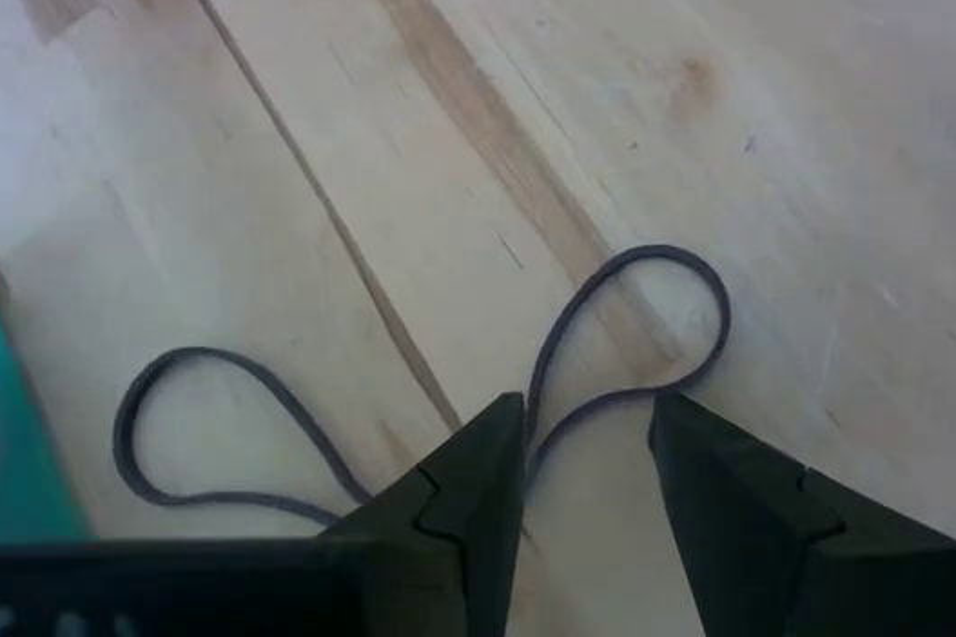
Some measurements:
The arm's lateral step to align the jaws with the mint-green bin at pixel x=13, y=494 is 117 millimetres left.
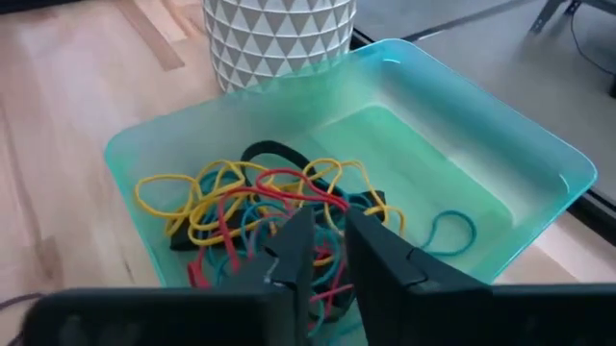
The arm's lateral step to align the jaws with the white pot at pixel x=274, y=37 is 34 millimetres left.
